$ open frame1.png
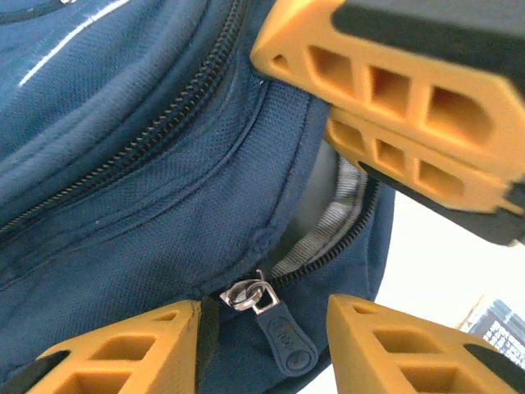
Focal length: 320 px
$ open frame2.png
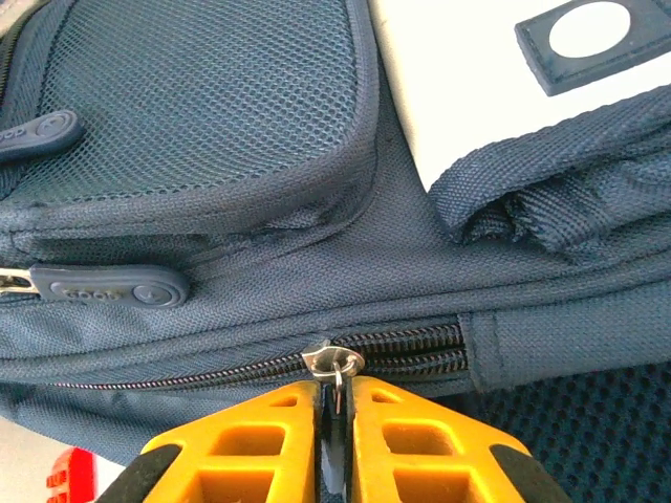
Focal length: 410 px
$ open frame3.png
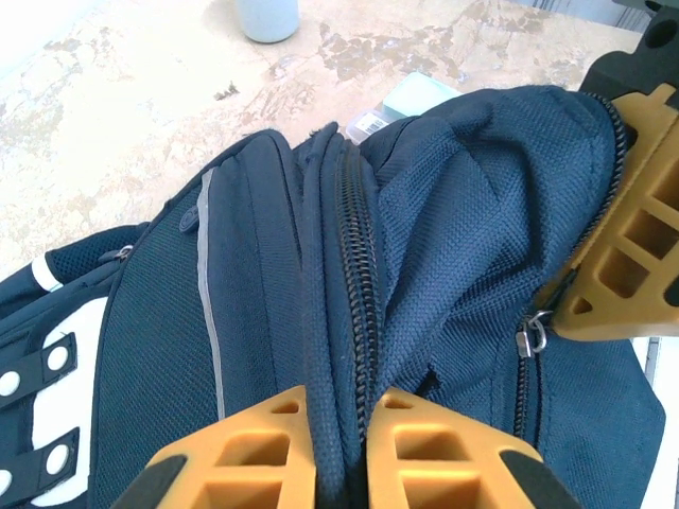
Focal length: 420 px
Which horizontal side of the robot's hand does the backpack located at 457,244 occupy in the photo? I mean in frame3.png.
Right
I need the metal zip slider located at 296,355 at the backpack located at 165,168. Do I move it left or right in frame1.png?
Left
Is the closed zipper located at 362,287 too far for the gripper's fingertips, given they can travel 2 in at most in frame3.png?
No
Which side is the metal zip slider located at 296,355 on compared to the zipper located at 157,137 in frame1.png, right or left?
Right
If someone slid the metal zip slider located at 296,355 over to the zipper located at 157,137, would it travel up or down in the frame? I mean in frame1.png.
Up
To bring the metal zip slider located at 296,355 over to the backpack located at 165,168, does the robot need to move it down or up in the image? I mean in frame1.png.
Up
